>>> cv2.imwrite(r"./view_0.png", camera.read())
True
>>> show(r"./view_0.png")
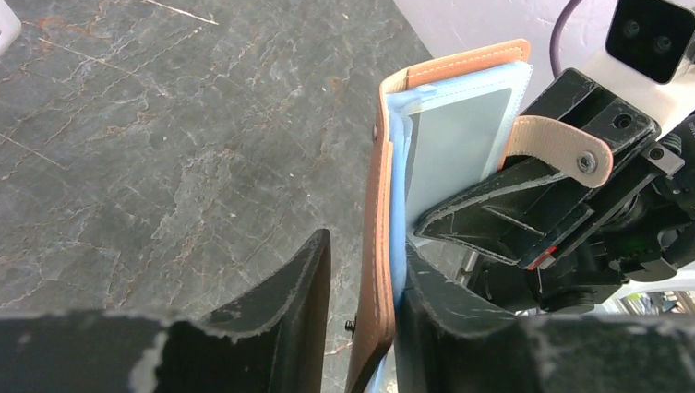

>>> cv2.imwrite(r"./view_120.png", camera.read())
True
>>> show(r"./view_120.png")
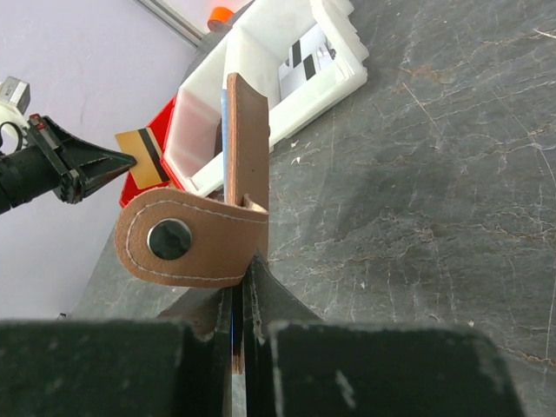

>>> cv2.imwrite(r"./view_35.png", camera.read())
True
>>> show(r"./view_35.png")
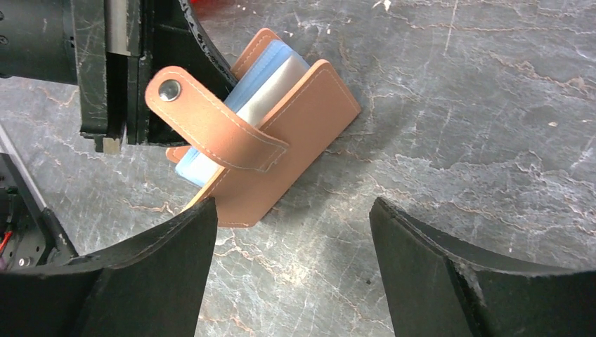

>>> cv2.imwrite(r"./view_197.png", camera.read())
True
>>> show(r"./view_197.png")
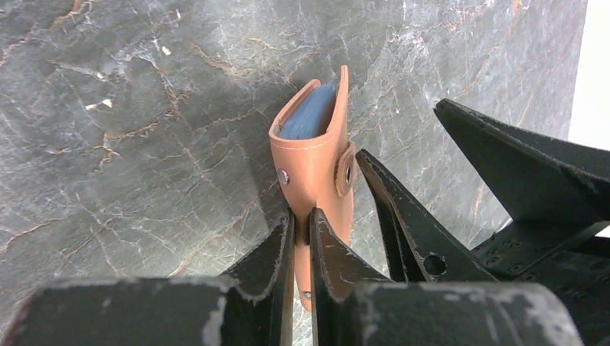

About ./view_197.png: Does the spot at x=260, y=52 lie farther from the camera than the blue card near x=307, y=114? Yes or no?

yes

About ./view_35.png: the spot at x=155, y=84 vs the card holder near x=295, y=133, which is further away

the card holder near x=295, y=133

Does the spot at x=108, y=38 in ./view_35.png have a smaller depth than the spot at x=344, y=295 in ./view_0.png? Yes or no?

yes

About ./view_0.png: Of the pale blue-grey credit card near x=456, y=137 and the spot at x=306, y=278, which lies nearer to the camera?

the spot at x=306, y=278

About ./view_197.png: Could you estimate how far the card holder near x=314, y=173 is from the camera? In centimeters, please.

~12.7 centimeters

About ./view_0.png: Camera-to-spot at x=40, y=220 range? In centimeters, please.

~23.4 centimeters

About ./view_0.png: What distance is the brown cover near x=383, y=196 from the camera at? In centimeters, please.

~10.3 centimeters

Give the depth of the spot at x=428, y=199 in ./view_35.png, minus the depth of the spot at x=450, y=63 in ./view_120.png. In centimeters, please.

-12.2 centimeters

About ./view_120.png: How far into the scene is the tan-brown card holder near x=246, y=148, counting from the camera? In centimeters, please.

~12.5 centimeters

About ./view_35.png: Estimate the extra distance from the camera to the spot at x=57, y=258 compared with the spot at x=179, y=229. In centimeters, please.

~21.9 centimeters

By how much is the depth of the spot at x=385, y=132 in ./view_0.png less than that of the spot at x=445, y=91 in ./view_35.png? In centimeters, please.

5.9 centimeters

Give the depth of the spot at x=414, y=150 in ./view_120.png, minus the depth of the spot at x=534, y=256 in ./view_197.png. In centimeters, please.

13.8 centimeters

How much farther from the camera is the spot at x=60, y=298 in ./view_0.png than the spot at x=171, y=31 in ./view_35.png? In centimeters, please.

8.8 centimeters

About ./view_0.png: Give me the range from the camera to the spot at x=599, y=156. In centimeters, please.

~16.1 centimeters

